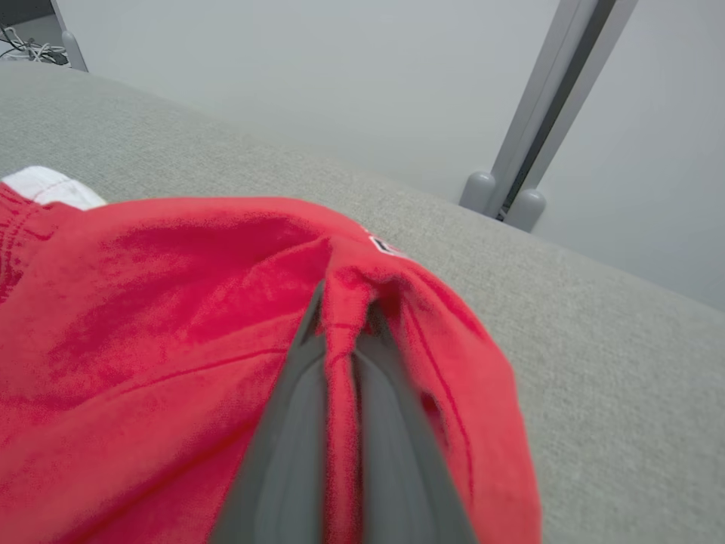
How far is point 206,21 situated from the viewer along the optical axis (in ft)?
1.988

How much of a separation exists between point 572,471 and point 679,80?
1.422ft

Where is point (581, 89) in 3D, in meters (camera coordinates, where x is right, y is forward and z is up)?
(0.251, 0.423, 0.209)

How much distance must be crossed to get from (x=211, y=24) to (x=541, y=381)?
72.3cm

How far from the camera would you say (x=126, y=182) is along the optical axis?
24.5 centimetres

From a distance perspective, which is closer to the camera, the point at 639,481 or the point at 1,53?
the point at 639,481

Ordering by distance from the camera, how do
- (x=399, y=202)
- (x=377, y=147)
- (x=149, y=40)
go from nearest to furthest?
(x=399, y=202) < (x=377, y=147) < (x=149, y=40)

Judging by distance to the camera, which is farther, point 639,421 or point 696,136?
point 696,136

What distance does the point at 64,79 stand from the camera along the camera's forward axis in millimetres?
380

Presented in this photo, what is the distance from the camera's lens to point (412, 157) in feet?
1.880

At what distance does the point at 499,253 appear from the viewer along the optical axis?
250mm

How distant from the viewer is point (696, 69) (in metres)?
0.364

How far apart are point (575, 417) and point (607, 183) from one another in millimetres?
412

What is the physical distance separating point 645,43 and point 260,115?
0.567 m

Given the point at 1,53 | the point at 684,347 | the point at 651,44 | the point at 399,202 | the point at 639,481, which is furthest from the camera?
the point at 1,53

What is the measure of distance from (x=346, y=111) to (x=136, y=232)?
1.725 feet

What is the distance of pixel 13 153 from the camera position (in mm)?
252

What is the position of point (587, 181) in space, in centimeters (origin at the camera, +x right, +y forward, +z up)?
(28.9, 48.0, 11.7)

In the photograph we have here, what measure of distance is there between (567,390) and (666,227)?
42.3 cm

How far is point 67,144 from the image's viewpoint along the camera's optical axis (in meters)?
0.270

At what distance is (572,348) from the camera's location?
19.4 centimetres

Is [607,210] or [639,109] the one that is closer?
[639,109]

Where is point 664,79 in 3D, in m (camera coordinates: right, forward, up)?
(0.315, 0.381, 0.200)
